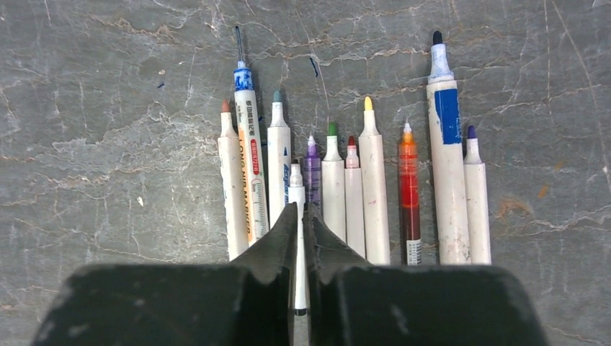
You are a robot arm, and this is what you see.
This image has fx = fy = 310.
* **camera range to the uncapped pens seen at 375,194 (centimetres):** 16.4
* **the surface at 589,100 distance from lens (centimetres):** 16.7
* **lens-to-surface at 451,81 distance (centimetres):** 15.6
